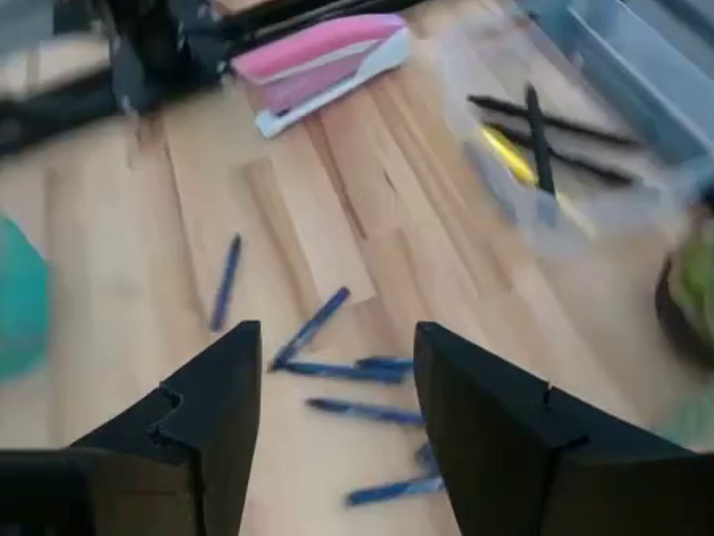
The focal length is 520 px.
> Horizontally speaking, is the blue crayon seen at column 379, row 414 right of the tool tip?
yes
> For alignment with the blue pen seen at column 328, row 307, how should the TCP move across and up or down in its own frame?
It's 1.4 centimetres right and 12.3 centimetres down in the gripper's frame.
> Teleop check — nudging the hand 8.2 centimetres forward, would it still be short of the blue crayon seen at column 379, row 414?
yes
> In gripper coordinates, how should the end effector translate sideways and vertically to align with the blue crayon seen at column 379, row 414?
Move 4.6 centimetres right and 17.0 centimetres down.
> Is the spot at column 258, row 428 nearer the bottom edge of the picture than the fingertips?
Yes.
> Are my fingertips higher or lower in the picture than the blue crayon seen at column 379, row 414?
In the picture, the fingertips appear higher than the blue crayon seen at column 379, row 414.
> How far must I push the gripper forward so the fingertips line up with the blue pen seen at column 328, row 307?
26.1 centimetres ahead.
